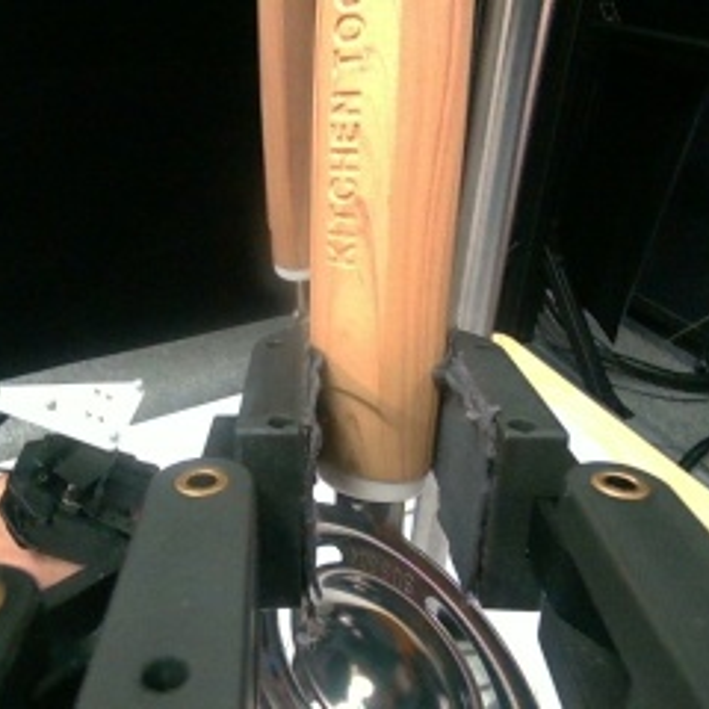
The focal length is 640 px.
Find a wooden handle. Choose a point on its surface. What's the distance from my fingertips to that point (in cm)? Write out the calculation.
Where the fingertips would meet: pixel (359, 391), depth ≈ 11.2 cm
Wooden handle: pixel (394, 42), depth ≈ 8.3 cm
Forward = object depth - fingertip depth = 8.3 - 11.2 = -2.9 cm
Right of the fingertips ≈ 0.2 cm
Down from the fingertips ≈ -4.7 cm
Total distance = √(forward² + right² + down²) = √((-2.9)² + 0.2² + (-4.7)²) = 5.5 cm
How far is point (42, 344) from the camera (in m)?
1.395
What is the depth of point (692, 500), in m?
0.499
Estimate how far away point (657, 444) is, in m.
1.435
